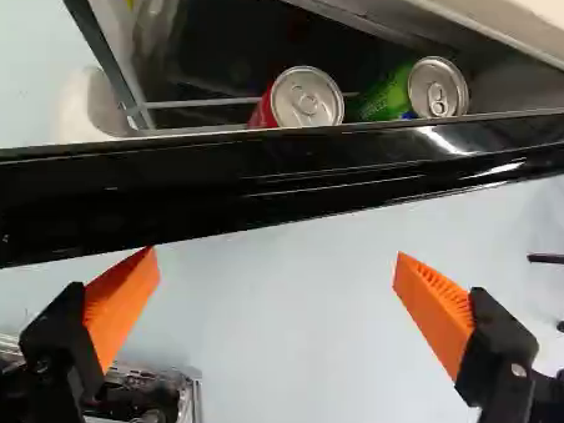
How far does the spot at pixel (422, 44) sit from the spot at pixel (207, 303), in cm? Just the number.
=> 80.2
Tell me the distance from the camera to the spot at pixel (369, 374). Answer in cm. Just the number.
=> 101.6
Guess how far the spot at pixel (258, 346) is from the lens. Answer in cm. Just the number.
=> 90.8
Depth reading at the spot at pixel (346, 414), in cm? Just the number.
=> 98.3
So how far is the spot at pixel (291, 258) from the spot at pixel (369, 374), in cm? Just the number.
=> 47.1
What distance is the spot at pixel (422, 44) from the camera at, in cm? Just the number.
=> 31.0
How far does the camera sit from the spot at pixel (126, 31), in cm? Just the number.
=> 26.2
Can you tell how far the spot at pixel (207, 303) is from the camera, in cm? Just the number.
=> 87.0
